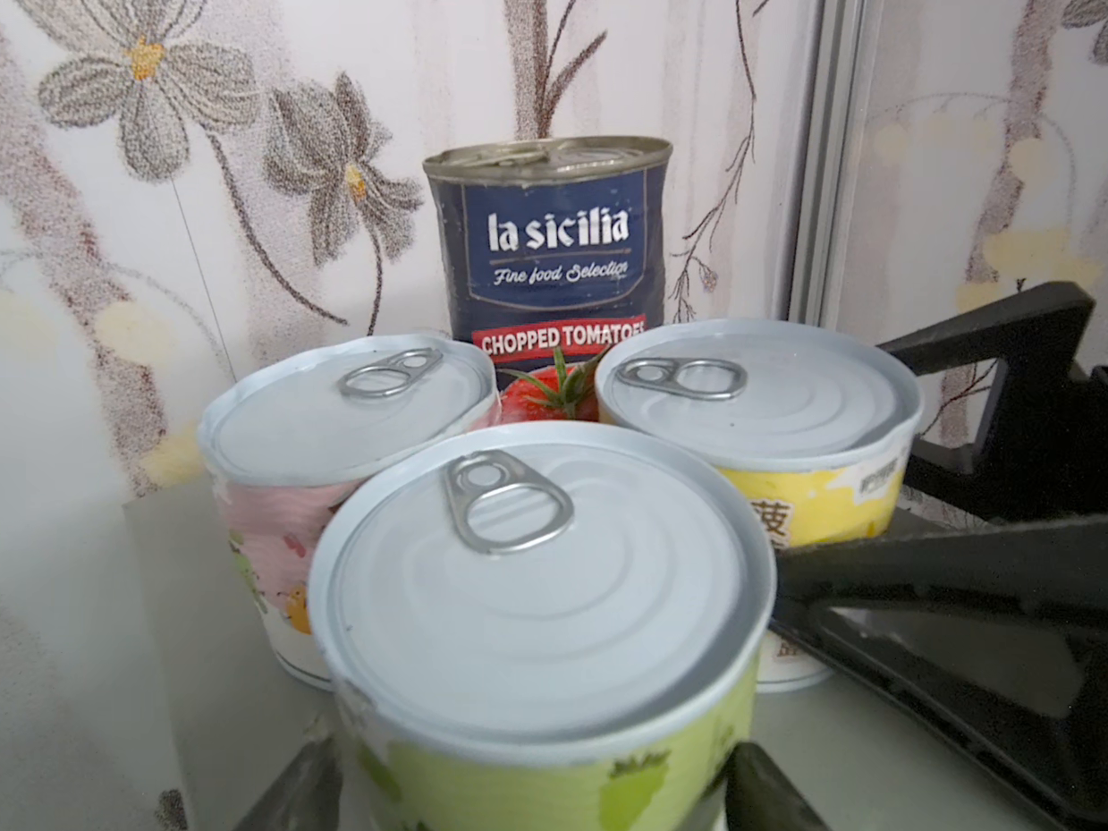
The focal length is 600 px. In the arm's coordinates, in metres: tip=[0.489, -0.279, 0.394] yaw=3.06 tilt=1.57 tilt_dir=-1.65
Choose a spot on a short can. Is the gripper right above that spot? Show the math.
Short can: at (790, 402)
Where the gripper would land: (526, 766)
Offset right in the image ≈ 0.063 m
Offset up in the image ≈ 0.063 m
Image right, in the arm's axes = (cos(yaw), sin(yaw)) = (cos(3.06), sin(3.06)) = (-0.997, 0.082)
Image up, in the arm's axes = (-sin(yaw), cos(yaw)) = (-0.082, -0.997)
Move = offset right × image right + offset up × image up = 0.063 × (-0.997, 0.082) + 0.063 × (-0.082, -0.997) = (-0.068, -0.058) m
Goal = tip + move = (0.489, -0.279) + (-0.068, -0.058) = (0.421, -0.337) m
Length of the move = √((-0.068)² + (-0.058)²) = 0.089 m
Lined up (within 0.02 m)? 0.089 ≥ 0.02, so no
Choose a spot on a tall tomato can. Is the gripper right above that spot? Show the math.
Tall tomato can: at (551, 209)
Where the gripper would land: (526, 766)
Offset right in the image ≈ 0.011 m
Offset up in the image ≈ 0.095 m
Image right, in the arm's axes = (cos(yaw), sin(yaw)) = (cos(3.06), sin(3.06)) = (-0.997, 0.082)
Image up, in the arm's axes = (-sin(yaw), cos(yaw)) = (-0.082, -0.997)
Move = offset right × image right + offset up × image up = 0.011 × (-0.997, 0.082) + 0.095 × (-0.082, -0.997) = (-0.019, -0.094) m
Goal = tip + move = (0.489, -0.279) + (-0.019, -0.094) = (0.470, -0.373) m
Length of the move = √((-0.019)² + (-0.094)²) = 0.096 m
Lined up (within 0.02 m)? 0.096 ≥ 0.02, so no
